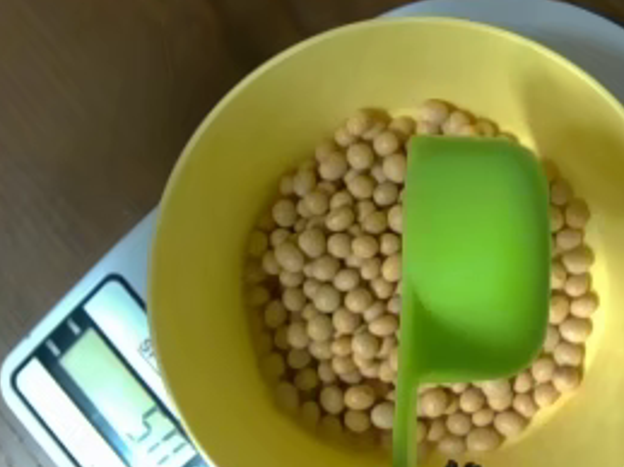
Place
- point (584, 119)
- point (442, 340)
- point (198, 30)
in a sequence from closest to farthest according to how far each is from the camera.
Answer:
1. point (442, 340)
2. point (584, 119)
3. point (198, 30)

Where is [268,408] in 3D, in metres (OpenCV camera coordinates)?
(-0.010, 0.045, 0.199)

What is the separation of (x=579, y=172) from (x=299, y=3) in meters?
0.12

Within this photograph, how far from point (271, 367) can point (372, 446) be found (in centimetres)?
3.4

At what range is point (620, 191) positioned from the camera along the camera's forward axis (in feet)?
0.58

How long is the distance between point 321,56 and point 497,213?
0.238 feet

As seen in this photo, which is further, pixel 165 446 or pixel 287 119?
pixel 165 446

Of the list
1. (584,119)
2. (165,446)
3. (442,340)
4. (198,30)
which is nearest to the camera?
(442,340)

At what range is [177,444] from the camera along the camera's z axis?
24.4 cm

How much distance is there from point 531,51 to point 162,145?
0.464 ft

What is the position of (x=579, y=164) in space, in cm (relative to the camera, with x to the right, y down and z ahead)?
(6.5, -1.7, 18.6)

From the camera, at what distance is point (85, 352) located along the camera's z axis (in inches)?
9.89

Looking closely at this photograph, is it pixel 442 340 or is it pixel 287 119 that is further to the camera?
pixel 287 119

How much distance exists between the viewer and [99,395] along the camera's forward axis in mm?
250

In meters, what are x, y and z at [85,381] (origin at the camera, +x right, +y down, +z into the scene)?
(-0.070, 0.047, 0.252)

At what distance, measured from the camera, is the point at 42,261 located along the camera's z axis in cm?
27.6

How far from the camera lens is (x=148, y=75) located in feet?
0.89

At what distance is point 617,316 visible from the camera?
18.9 centimetres

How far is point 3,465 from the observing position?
0.28m

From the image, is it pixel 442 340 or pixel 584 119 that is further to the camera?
pixel 584 119

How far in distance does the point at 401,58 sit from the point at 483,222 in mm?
76

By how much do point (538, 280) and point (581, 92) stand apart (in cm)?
6.3

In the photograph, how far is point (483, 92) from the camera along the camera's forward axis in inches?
7.53
